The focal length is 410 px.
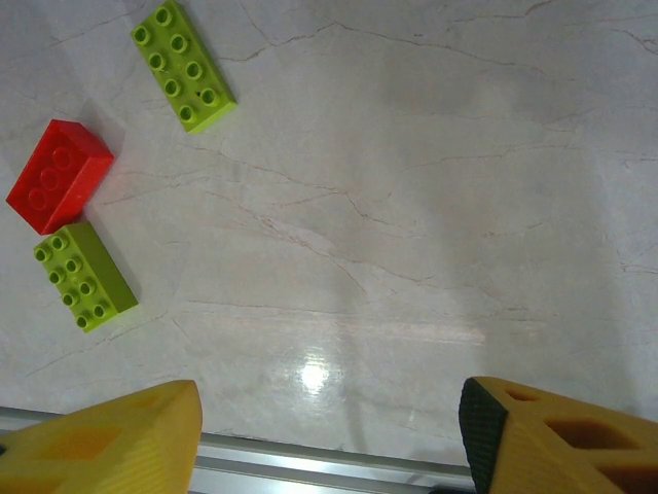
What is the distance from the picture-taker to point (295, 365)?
248mm

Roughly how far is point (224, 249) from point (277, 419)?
114mm

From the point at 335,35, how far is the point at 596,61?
123 millimetres

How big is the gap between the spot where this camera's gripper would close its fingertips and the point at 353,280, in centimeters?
13.8

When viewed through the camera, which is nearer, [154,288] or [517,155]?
[517,155]

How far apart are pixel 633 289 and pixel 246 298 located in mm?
207

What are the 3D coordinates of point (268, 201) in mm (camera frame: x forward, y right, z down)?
(231, -32, -27)

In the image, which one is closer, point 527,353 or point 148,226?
point 527,353

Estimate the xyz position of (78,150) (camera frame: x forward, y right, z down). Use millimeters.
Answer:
(226, -138, -55)

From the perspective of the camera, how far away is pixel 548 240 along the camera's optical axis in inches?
7.96

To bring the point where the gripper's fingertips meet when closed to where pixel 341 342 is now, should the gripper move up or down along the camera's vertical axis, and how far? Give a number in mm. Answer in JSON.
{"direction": "down", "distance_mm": 20}

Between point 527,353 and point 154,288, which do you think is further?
point 154,288

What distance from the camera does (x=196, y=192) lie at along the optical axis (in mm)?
240

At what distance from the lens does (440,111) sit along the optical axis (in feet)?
0.662

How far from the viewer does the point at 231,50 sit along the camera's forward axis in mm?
219

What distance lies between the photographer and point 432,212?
21.2 centimetres

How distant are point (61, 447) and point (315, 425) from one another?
0.673 feet

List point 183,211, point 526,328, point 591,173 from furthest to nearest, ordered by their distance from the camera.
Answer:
point 183,211
point 526,328
point 591,173

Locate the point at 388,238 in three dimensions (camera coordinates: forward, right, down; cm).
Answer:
(22.0, 3.5, -0.6)

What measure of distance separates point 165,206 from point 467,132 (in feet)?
0.584

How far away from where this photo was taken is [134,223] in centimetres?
25.4

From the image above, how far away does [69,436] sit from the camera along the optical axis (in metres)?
0.068

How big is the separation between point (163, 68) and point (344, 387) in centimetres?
20.8

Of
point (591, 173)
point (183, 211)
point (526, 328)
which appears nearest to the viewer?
point (591, 173)

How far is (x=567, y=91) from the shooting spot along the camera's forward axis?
0.188 meters

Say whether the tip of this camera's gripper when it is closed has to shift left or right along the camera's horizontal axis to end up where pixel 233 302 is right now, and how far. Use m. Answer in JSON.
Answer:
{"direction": "left", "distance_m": 0.057}

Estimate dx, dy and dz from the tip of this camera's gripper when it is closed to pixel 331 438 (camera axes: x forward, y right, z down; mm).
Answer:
(159, 3, 84)
